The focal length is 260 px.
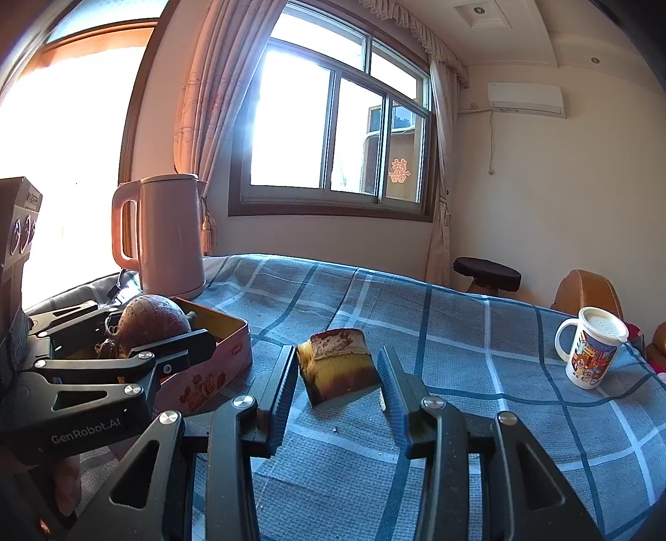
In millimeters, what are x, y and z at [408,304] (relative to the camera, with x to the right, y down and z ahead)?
(114, 27, 388)

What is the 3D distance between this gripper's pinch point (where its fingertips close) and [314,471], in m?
0.10

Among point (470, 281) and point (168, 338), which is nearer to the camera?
point (168, 338)

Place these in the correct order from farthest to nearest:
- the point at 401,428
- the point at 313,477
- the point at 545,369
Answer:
the point at 545,369 > the point at 313,477 > the point at 401,428

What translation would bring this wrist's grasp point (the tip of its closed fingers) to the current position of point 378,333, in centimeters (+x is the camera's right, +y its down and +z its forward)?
(5.8, 2.8, 21.7)

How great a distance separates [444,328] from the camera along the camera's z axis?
0.35 meters

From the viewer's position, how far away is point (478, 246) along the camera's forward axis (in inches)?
86.24

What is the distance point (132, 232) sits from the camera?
0.83 m

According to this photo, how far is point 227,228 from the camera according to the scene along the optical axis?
111.8 centimetres

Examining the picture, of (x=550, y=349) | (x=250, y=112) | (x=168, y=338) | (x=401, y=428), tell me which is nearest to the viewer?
(x=401, y=428)

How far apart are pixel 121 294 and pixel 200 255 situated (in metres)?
0.19

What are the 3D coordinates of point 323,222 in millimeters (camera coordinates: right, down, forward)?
(-76, -383, 1483)

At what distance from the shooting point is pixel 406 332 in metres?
0.35

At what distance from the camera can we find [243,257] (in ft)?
1.66

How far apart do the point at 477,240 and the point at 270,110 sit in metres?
2.10

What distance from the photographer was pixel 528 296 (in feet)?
6.08

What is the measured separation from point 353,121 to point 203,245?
4.255 feet

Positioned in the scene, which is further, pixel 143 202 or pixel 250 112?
pixel 250 112

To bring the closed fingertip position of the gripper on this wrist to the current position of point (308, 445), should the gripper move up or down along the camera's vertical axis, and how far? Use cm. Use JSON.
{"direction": "down", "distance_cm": 9.0}

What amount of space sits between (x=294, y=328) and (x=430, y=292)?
0.22m

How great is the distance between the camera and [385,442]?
0.598 ft

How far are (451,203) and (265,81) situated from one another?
204.4 cm

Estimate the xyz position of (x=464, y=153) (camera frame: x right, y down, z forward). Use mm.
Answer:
(1293, -1341, 2079)

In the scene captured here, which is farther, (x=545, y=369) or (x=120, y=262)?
(x=120, y=262)

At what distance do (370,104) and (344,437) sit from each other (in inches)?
79.24

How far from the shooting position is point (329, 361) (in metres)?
0.10

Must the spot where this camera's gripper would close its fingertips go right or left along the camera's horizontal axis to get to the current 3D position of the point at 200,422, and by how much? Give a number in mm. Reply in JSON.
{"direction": "left", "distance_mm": 46}
